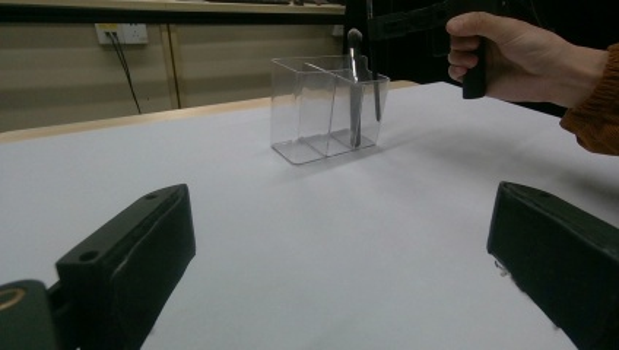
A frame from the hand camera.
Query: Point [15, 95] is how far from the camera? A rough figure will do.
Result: Its depth is about 44 in.
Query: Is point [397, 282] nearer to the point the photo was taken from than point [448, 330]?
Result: No.
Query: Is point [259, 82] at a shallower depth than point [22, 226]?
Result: No.
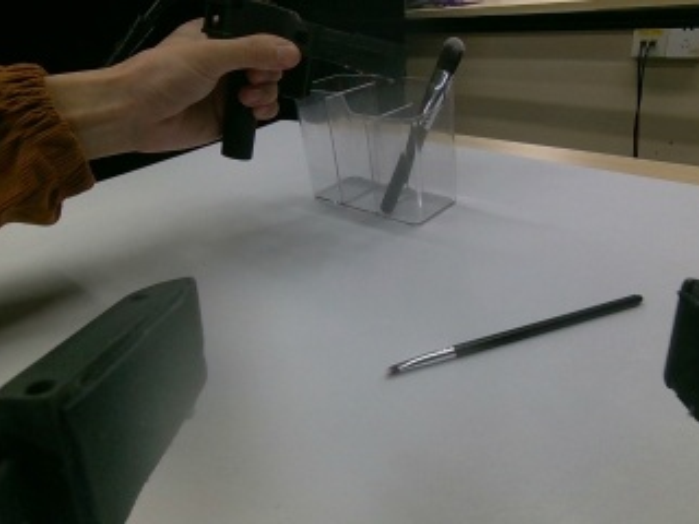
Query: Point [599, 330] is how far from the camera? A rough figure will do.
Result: Its depth is about 10 in.
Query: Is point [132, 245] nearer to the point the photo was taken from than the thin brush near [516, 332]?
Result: No.
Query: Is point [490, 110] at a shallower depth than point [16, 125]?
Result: No.
